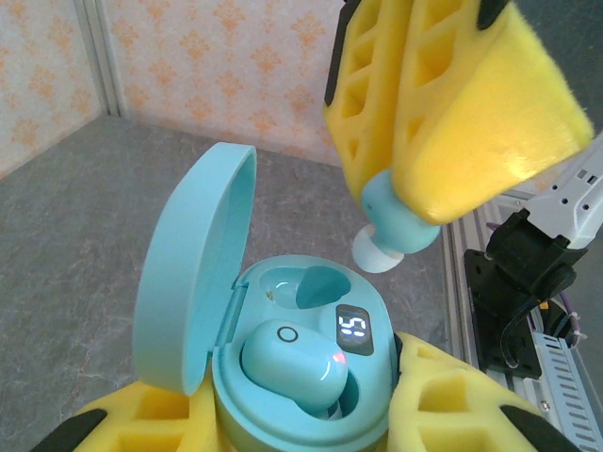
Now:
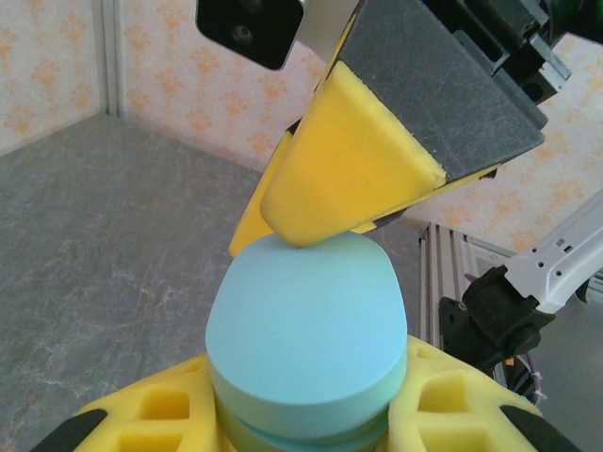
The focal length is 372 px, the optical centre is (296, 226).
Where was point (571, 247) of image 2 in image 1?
[595, 176]
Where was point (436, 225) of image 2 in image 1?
hidden
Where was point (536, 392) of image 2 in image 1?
[575, 332]
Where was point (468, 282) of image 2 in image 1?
[491, 230]
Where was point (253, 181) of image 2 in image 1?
[261, 160]
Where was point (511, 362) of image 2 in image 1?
[545, 305]
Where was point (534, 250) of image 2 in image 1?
[555, 187]
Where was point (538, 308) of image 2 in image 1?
[569, 246]
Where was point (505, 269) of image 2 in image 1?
[527, 213]
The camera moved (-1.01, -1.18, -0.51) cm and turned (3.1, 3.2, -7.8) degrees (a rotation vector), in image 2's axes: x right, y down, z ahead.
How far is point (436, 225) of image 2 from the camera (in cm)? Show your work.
Same point in image 1: hidden, so can't triangulate
Depth by eye ≈ 76.3 cm
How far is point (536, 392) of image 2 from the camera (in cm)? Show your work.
Same point in image 1: (575, 332)
Lens distortion: small
Without the rotation = (575, 332) rotated by (-3.1, -3.2, 7.8) degrees = (531, 385)
Shift in y = 385 - 392 = -7 px, too small to triangulate
Depth by eye ≈ 49.4 cm
